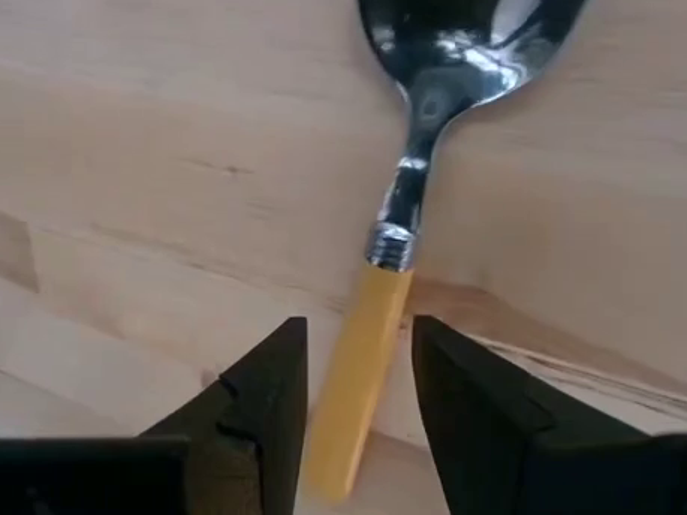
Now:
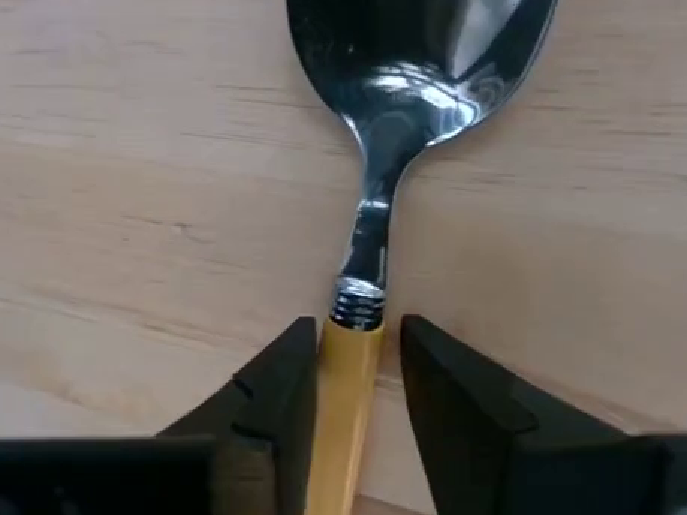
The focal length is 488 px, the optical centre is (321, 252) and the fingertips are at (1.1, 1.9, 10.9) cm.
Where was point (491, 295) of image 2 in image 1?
[513, 246]
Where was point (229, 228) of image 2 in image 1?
[278, 175]
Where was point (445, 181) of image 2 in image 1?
[482, 141]
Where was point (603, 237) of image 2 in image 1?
[620, 197]
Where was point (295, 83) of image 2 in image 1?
[353, 43]
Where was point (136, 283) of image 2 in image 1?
[186, 223]
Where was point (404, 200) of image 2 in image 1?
[443, 156]
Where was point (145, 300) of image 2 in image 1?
[193, 239]
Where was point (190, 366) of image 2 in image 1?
[229, 302]
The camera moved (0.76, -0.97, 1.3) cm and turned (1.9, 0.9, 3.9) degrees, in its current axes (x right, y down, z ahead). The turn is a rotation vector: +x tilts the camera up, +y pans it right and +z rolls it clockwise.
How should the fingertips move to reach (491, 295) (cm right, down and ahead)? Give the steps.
Same point in image 1: (513, 246)
Lens distortion: small
Corrected for the turn = (513, 246) rotated by (-1.9, -0.9, -3.9) degrees = (504, 249)
Parallax in y = 249 − 295 = -46 px
Pixels from centre = 249 − 252 = -3 px
Depth = (focal length × move down − pixels from centre × move ahead) ÷ parallax = (488 × (-0.97) − (-3) × 1.3) ÷ (-46) = (-473.36 − (-3.9)) ÷ (-46) = -469.46 ÷ (-46) = 10.2 cm
Right of the camera = (x − centre x) × depth ÷ focal length = (491 − 321) × 10.2 ÷ 488 = 3.6 cm
Down from the camera = (y − centre y) × depth ÷ focal length = (295 − 252) × 10.2 ÷ 488 = 0.9 cm
Offset = (right, down, depth) − fingertips = (3.6, 0.9, 10.2) − (1.1, 1.9, 10.9) = (2.5, -1.0, -0.7) cm
Between the fingers? maybe
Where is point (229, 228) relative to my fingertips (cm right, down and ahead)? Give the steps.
Same point in image 1: (278, 175)
Lens distortion: small
Corrected for the turn = (278, 175) rotated by (-1.9, -0.9, -3.9) degrees = (266, 195)
Parallax in x = 266 − 229 = 37 px
Pixels from centre = 266 − 321 = -55 px
Depth = (focal length × move right − pixels from centre × move ahead) ÷ parallax = (488 × 0.76 − (-55) × 1.3) ÷ 37 = (370.88 − (-71.5)) ÷ 37 = 442.38 ÷ 37 = 12.0 cm
Right of the camera = (x − centre x) × depth ÷ focal length = (229 − 321) × 12.0 ÷ 488 = -2.3 cm
Down from the camera = (y − centre y) × depth ÷ focal length = (228 − 252) × 12.0 ÷ 488 = -0.6 cm
Offset = (right, down, depth) − fingertips = (-2.3, -0.6, 12.0) − (1.1, 1.9, 10.9) = (-3.4, -2.5, 1.1) cm
Between the fingers? no
